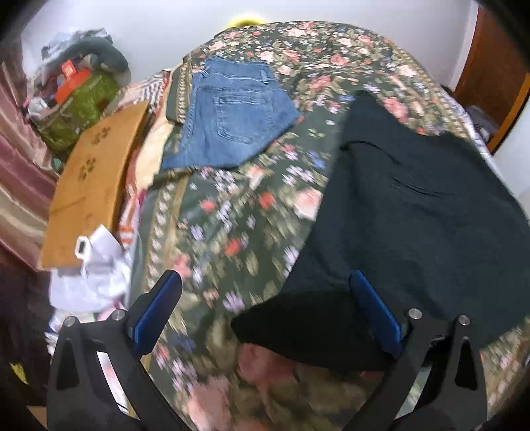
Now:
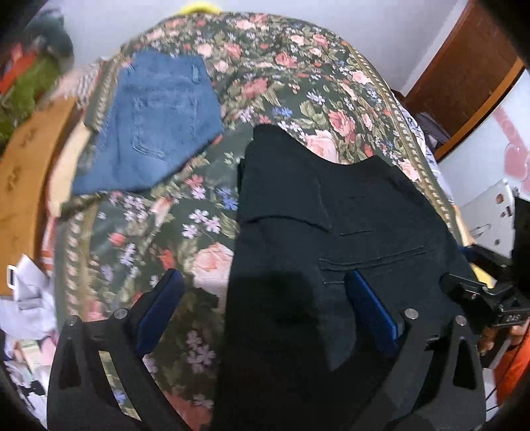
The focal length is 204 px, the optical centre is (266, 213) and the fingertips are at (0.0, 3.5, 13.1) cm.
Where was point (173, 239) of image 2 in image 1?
[274, 186]
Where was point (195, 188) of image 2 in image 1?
[288, 152]
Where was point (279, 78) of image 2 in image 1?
[339, 73]
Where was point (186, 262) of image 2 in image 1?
[288, 199]
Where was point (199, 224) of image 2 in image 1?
[294, 175]
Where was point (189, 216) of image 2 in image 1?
[286, 169]
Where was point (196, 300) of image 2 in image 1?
[300, 227]
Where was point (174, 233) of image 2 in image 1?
[274, 181]
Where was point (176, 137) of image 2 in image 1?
[257, 126]
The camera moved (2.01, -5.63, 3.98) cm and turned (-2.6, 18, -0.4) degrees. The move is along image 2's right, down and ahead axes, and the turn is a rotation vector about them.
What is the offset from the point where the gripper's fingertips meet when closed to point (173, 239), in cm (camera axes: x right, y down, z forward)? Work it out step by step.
In image 1: (274, 186)
Lens distortion: small
Without the rotation = (274, 186) rotated by (2.6, -18, 0.4) degrees = (208, 175)
Disparity in y = 175 - 239 = -64 px
Pixels from centre = 175 - 213 = -38 px
Depth = (focal length * move down - pixels from centre * move ahead) / disparity = (204 * (-5.63) - (-38) * 3.98) / (-64) = (-1148.52 - (-151.24)) / (-64) = -997.28 / (-64) = 15.6 cm
Right of the camera: about -7.7 cm
Down from the camera: about 2.2 cm
Offset = (right, down, depth) - fingertips = (-7.7, 2.2, 15.6) - (0.0, 3.5, 13.1) = (-7.7, -1.3, 2.5) cm
Between the fingers? no
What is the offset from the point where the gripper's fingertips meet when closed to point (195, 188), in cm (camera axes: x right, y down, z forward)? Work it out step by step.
In image 1: (288, 152)
Lens distortion: small
Without the rotation = (288, 152) rotated by (2.6, -18, 0.4) degrees = (224, 141)
Disparity in y = 141 - 188 = -47 px
Pixels from centre = 141 - 213 = -72 px
Depth = (focal length * move down - pixels from centre * move ahead) / disparity = (204 * (-5.63) - (-72) * 3.98) / (-47) = (-1148.52 - (-286.56)) / (-47) = -861.96 / (-47) = 18.3 cm
Right of the camera: about -6.7 cm
Down from the camera: about -2.4 cm
Offset = (right, down, depth) - fingertips = (-6.7, -2.4, 18.3) - (0.0, 3.5, 13.1) = (-6.7, -5.9, 5.2) cm
Between the fingers? no
